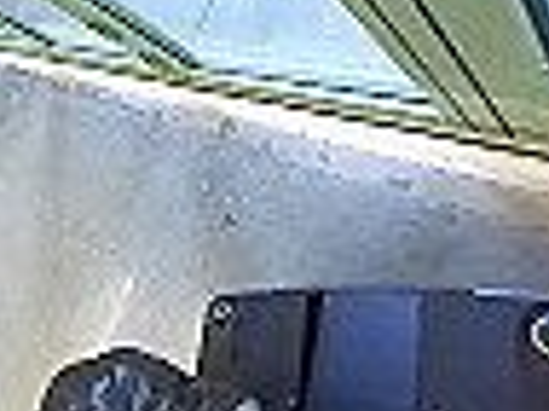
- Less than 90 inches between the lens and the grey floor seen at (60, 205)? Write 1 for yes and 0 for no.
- 1
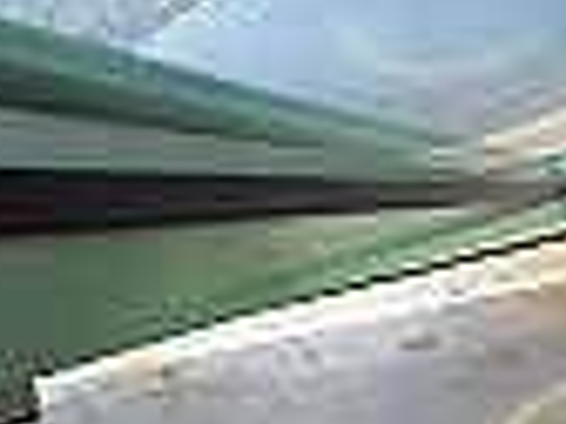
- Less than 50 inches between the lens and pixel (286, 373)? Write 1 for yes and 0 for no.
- 1
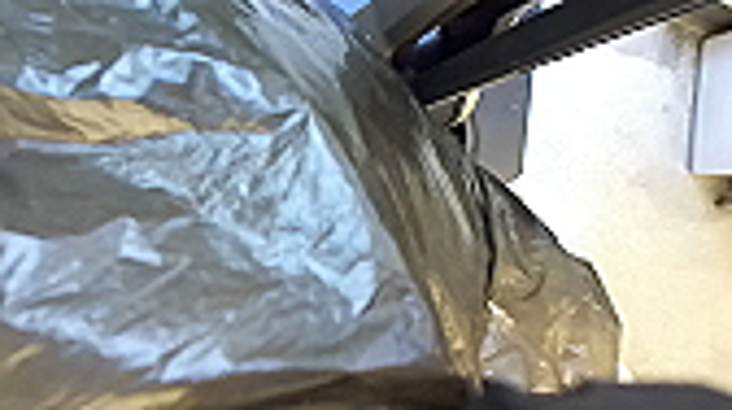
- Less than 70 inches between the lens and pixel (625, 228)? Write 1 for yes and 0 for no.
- 1
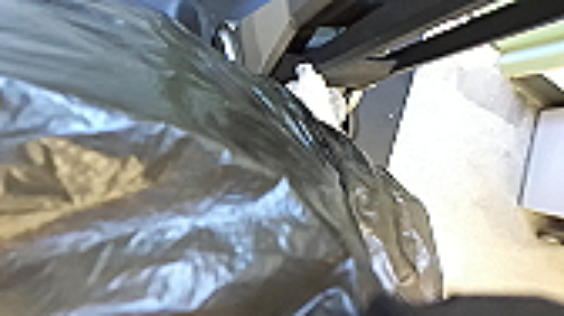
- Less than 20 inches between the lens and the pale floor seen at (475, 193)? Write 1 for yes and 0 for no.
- 0
